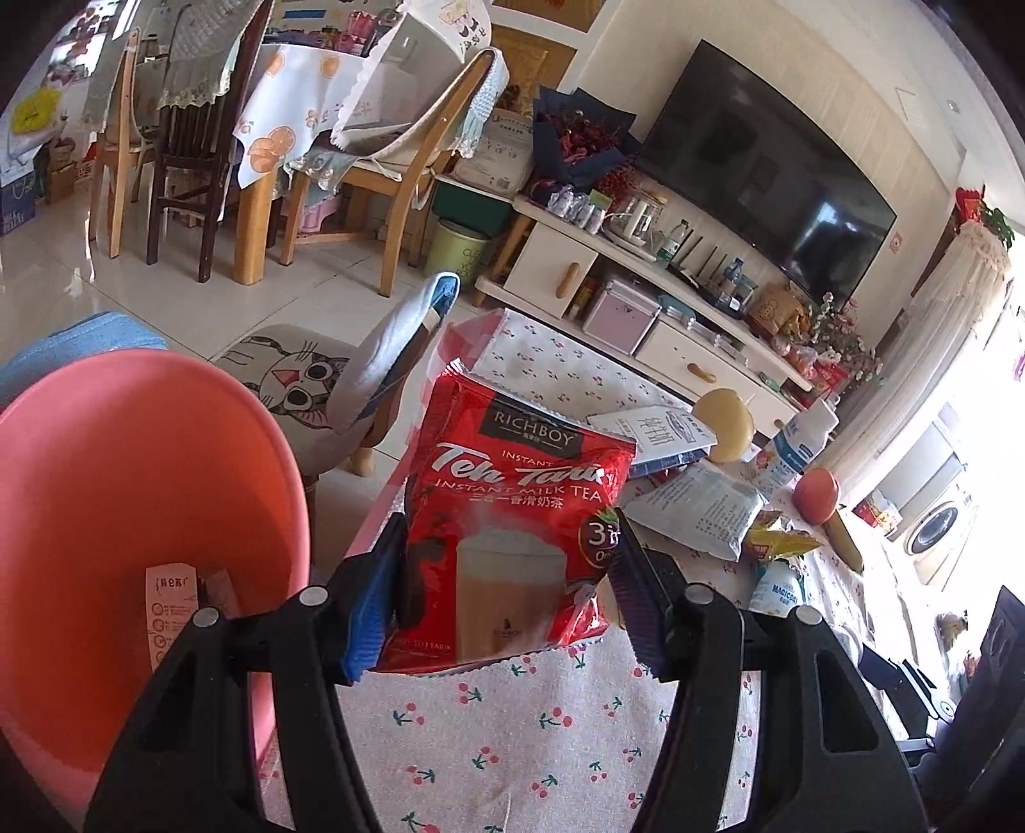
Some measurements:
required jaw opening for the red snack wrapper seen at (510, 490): 56 mm.
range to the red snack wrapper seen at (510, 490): 107 mm.
